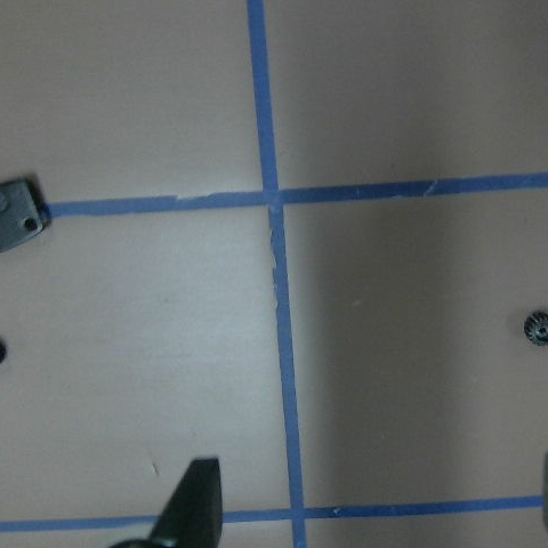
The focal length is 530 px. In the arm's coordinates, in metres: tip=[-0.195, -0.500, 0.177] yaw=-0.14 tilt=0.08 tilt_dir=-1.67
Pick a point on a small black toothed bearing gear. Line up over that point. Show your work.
Small black toothed bearing gear: at (541, 325)
Spot straight below the gripper: (356, 300)
Gap right in the image ≈ 0.126 m
Gap up in the image ≈ -0.021 m
Image right, in the arm's axes = (cos(yaw), sin(yaw)) = (cos(-0.14), sin(-0.14)) = (0.990, -0.140)
Image up, in the arm's axes = (-sin(yaw), cos(yaw)) = (0.140, 0.990)
Move = gap right * image right + gap up * image up = 0.126 * (0.990, -0.140) + (-0.021) * (0.140, 0.990) = (0.122, -0.038) m
Target = tip + move = (-0.195, -0.500) + (0.122, -0.038) = (-0.073, -0.538) m
Length of the move = sqrt(0.122^2 + (-0.038)^2) = 0.128 m
Already lined up (within 0.02 m)? 0.128 >= 0.02, so no
